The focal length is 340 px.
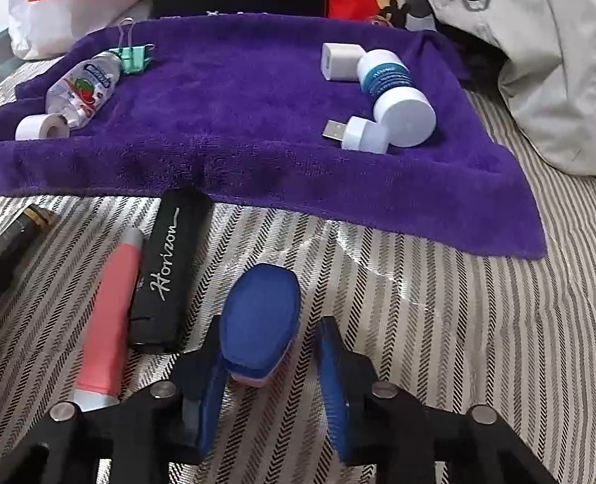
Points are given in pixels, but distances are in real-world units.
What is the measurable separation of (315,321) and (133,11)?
16.39 inches

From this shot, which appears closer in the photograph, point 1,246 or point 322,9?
point 1,246

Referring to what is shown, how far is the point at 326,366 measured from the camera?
0.327 feet

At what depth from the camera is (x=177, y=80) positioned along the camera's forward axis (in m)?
0.239

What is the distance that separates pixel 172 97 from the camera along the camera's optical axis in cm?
22.1

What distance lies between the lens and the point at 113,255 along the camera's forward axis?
0.132m

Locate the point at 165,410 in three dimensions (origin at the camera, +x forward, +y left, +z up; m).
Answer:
(0.068, 0.031, -0.040)

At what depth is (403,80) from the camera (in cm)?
18.2

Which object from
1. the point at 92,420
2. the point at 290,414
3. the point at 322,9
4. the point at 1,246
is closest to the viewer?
the point at 92,420

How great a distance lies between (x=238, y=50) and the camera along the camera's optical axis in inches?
10.69

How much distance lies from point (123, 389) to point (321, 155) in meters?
0.123

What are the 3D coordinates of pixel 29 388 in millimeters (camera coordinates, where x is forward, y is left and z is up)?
(99, 113, -63)

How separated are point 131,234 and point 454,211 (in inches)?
5.86

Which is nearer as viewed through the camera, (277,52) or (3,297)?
(3,297)

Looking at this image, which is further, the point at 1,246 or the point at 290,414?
the point at 1,246

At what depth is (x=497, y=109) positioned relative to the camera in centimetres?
25.6

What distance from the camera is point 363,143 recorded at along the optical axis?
0.554ft

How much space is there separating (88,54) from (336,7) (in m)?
0.253

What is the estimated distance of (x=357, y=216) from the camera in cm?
15.6

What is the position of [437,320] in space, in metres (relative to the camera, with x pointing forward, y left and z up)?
(0.133, -0.060, -0.033)

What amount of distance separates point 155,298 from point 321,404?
7.4 centimetres

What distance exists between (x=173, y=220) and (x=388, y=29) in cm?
25.6

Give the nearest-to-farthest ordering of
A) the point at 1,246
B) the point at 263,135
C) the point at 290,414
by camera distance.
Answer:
the point at 290,414
the point at 1,246
the point at 263,135
